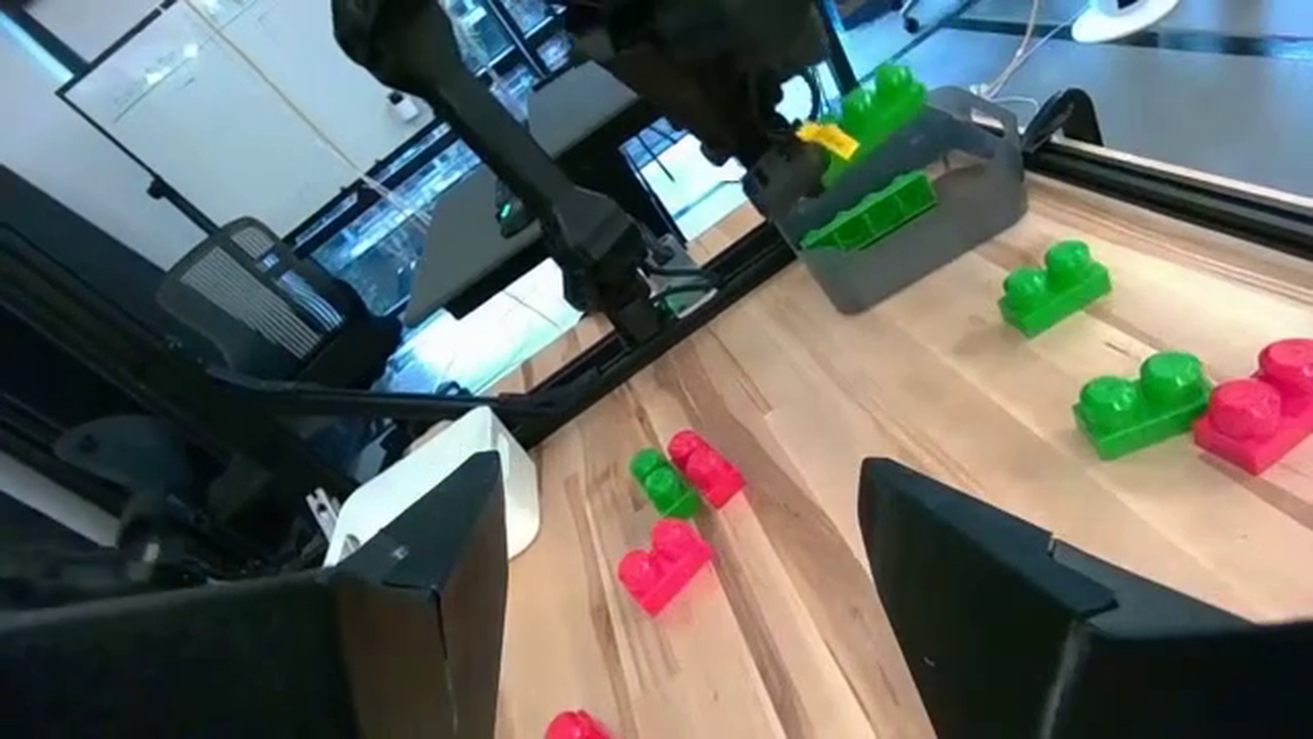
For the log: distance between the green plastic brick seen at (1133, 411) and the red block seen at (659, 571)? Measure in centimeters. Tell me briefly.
Estimated: 31 cm.
